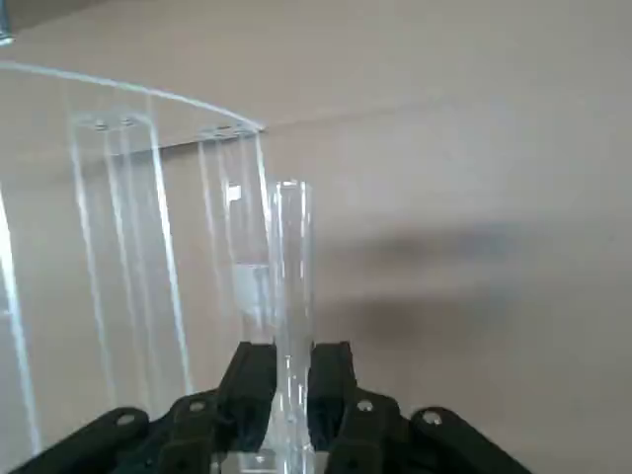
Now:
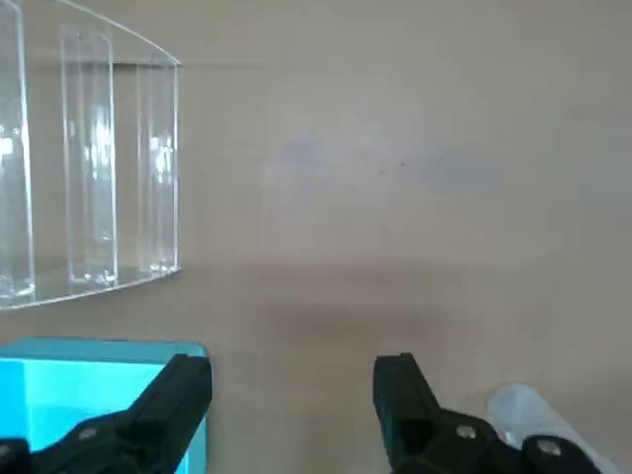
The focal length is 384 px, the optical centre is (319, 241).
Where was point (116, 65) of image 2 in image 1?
[163, 150]
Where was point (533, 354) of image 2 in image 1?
out of view
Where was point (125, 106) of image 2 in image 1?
[189, 208]
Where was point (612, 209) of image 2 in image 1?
out of view
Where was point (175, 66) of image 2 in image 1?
[256, 133]
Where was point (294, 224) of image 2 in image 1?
[492, 369]
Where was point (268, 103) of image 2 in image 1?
[418, 166]
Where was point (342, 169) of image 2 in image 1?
[574, 263]
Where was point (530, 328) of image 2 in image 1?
out of view
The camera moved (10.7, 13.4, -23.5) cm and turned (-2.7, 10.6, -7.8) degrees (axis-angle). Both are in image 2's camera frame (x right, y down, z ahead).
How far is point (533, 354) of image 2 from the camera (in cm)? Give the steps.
In image 1: out of view, so can't triangulate
Depth ~ 59.7 cm
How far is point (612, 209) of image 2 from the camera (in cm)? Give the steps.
In image 1: out of view, so can't triangulate
Depth ~ 56.6 cm
